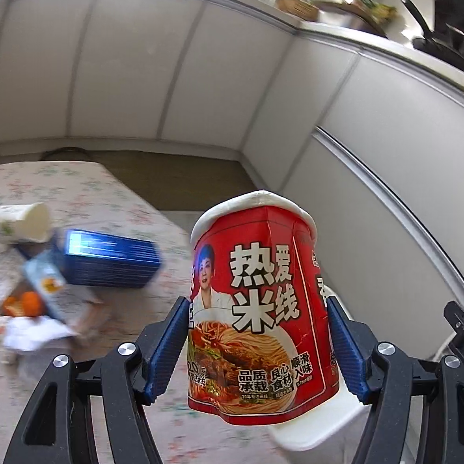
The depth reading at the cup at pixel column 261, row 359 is 8.0 cm.
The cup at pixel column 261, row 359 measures 5.9 cm across.
